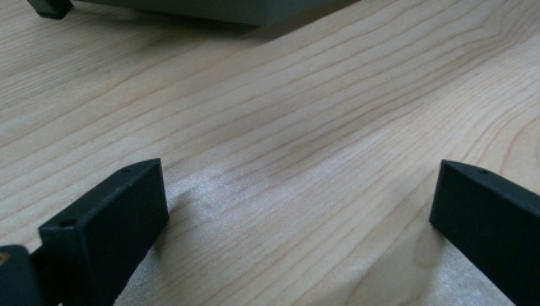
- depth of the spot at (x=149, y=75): 178 mm
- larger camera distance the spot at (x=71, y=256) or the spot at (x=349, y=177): The spot at (x=349, y=177)
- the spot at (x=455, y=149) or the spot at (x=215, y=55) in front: The spot at (x=455, y=149)
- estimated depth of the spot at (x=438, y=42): 187 mm
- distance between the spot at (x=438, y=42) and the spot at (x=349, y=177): 125 mm
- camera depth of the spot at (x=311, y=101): 165 mm
